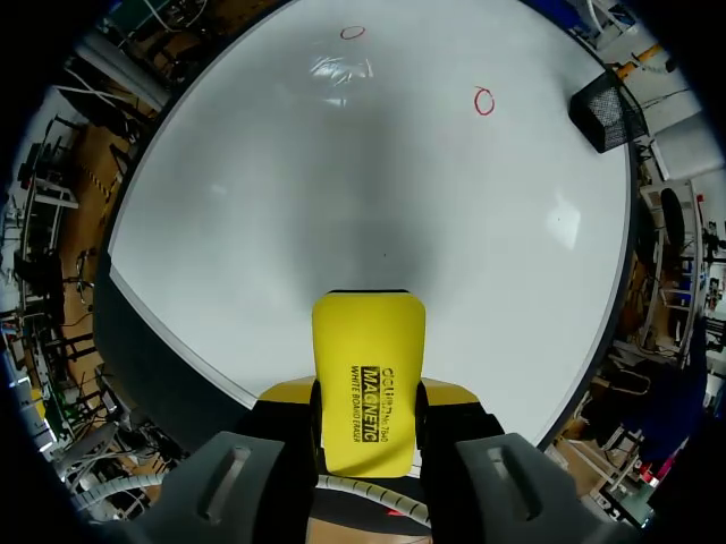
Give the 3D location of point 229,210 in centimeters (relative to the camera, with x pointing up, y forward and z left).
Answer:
(5.5, 16.7, 11.4)

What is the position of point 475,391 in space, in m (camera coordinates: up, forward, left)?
(-0.101, 0.179, -0.095)

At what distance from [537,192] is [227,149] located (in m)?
0.29

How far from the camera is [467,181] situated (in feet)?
0.56

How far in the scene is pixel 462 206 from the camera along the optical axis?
0.17 m

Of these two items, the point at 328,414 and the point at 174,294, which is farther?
the point at 174,294

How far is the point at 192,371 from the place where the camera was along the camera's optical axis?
0.17 metres

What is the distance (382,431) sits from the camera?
0.312 ft

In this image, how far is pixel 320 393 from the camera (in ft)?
0.32

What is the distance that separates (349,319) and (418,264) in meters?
0.09

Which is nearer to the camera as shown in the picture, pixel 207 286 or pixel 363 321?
pixel 363 321

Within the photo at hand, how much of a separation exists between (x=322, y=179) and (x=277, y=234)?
0.05 m

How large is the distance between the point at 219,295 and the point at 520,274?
253 mm

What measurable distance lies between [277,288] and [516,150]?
244 mm

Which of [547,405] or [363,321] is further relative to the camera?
[547,405]

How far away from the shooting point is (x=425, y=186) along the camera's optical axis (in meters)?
0.17

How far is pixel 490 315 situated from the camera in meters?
0.18

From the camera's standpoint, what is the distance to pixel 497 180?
6.74 inches

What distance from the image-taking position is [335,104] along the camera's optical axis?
165 mm

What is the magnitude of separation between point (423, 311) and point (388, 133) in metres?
0.15

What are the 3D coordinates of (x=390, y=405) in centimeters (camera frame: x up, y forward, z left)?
(-5.7, 9.5, -1.0)
